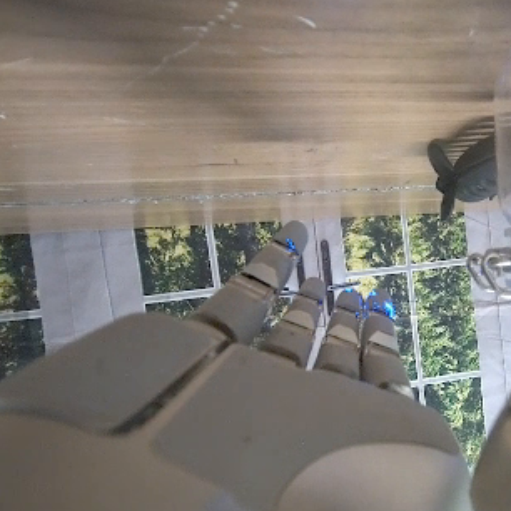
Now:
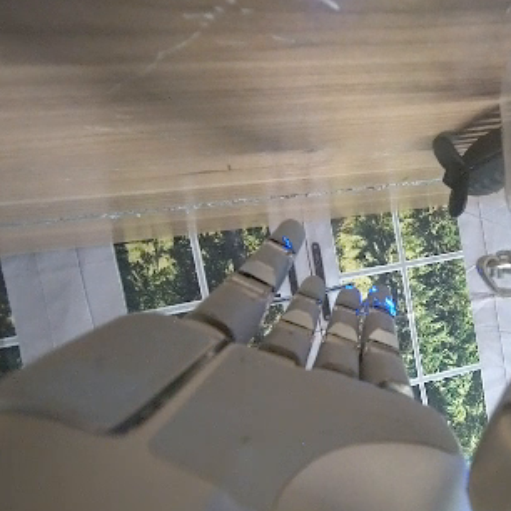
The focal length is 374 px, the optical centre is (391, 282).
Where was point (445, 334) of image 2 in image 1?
[446, 339]
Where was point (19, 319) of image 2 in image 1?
[43, 294]
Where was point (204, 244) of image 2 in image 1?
[219, 234]
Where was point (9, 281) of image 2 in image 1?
[36, 257]
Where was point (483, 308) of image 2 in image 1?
[486, 315]
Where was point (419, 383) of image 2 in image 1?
[419, 385]
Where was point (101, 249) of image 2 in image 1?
[122, 233]
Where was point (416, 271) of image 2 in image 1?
[421, 274]
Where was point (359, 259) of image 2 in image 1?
[366, 259]
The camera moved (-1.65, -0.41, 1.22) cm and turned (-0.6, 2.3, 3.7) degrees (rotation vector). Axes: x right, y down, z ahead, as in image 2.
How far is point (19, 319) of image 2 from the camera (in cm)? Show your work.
In image 1: (43, 294)
Lens distortion: small
With the camera's turn undone = (43, 294) rotated by (0.6, -2.3, -3.7) degrees = (16, 314)
Parallax in y = 314 - 319 = -5 px, too small to triangulate
Depth ≈ 56.1 cm
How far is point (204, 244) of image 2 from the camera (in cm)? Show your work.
In image 1: (219, 234)
Lens distortion: small
With the camera's turn undone = (219, 234) rotated by (0.6, -2.3, -3.7) degrees = (197, 241)
Parallax in x = 197 - 204 = -7 px, too small to triangulate
Depth ≈ 59.6 cm
